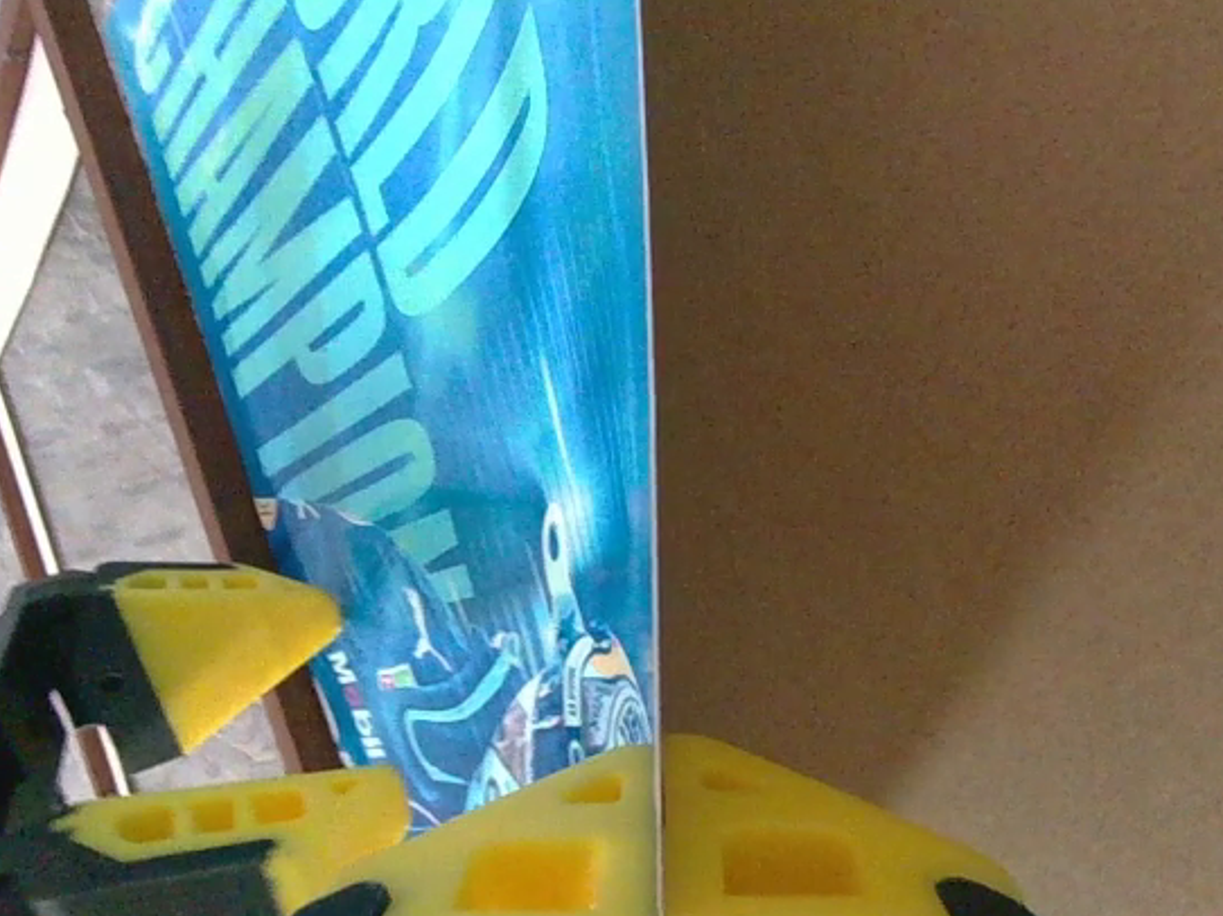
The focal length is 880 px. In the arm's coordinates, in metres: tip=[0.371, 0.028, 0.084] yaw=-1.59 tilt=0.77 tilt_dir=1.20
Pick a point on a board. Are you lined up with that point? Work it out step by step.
Board: pixel (1009, 359)
Spot straight below the gripper: (947, 597)
Offset right in the picture ≈ 0.008 m
Offset up in the picture ≈ 0.039 m
Picture right, in the arm's axes = (cos(yaw), sin(yaw)) = (cos(-1.59), sin(-1.59)) = (-0.019, -1.000)
Picture up, in the arm's axes = (-sin(yaw), cos(yaw)) = (1.000, -0.019)
Move = offset right × picture right + offset up × picture up = 0.008 × (-0.019, -1.000) + 0.039 × (1.000, -0.019) = (0.039, -0.009) m
New position = tip + move = (0.371, 0.028) + (0.039, -0.009) = (0.410, 0.019) m
Length of the move = √(0.039² + (-0.009)²) = 0.040 m
Lined up (within 0.02 m)? 0.040 ≥ 0.02, so no
